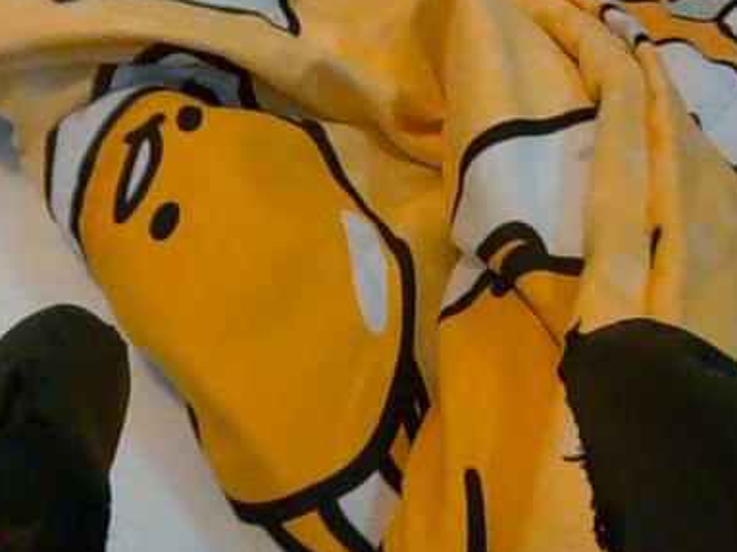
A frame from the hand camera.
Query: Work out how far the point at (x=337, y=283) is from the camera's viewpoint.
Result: Roughly 8.8 in.
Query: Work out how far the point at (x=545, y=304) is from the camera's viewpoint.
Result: Roughly 7.9 in.
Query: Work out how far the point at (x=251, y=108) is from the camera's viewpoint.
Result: Roughly 10.6 in.
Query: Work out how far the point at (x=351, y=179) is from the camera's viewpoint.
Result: Roughly 10.2 in.
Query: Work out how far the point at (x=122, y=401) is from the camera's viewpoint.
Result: Roughly 4.0 in.
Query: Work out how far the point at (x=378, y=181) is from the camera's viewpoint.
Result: Roughly 10.6 in.
